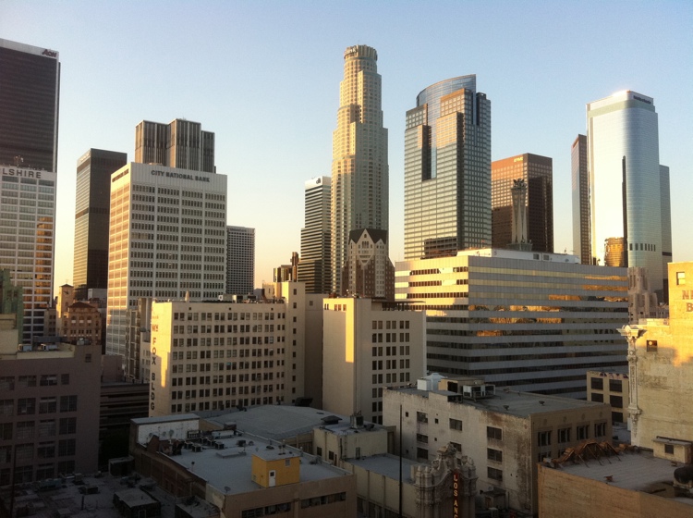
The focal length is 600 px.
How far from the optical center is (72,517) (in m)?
57.2

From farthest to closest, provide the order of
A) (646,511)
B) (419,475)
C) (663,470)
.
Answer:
(419,475), (663,470), (646,511)

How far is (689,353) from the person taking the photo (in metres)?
69.6

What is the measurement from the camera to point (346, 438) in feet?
259

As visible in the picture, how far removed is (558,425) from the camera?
71.4 m

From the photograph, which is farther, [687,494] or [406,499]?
[406,499]

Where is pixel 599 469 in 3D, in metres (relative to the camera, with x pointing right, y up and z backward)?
(20.68, -17.20, -48.84)

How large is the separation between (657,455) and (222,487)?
39.9 metres

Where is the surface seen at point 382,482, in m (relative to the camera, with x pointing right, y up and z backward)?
(4.27, -26.12, -69.88)

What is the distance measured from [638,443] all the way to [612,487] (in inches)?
1372

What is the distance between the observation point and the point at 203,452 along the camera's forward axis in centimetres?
6994

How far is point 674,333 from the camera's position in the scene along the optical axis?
233 ft

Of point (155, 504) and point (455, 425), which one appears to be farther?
point (455, 425)

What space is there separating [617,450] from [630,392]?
23.0 metres

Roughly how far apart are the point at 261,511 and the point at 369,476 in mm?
19941

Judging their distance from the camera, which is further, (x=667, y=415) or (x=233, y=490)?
(x=667, y=415)

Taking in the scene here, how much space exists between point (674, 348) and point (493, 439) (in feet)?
78.8

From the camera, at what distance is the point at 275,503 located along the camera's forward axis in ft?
184

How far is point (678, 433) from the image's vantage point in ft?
227

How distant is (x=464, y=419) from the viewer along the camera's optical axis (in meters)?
77.8

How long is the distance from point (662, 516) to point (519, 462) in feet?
102

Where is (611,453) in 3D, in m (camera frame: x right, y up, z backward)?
(23.86, -17.53, -53.81)

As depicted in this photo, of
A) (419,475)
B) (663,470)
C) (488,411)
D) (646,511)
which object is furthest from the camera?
(488,411)
